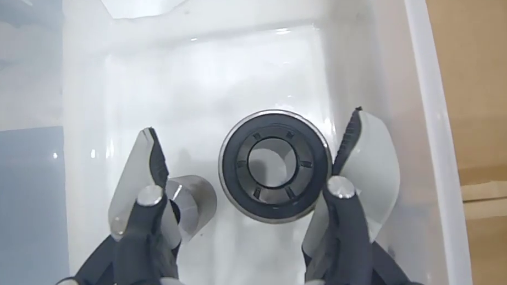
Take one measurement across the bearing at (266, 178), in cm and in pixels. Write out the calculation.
True size ≈ 5.0 cm
Edges: (247, 216), (299, 115)
Apparent size = √((299 − 247)² + (216 − 115)²) = 114 px
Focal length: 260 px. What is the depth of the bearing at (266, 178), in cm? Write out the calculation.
Depth = focal length × true size ÷ apparent size = 260 × 5.0 ÷ 114 = 11.4 cm
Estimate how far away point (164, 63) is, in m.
0.20
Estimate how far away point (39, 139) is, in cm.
15.1
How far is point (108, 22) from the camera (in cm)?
16.9
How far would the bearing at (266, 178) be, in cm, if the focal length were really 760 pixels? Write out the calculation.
Depth = focal length × true size ÷ apparent size = 760 × 5.0 ÷ 114 = 33.3 cm
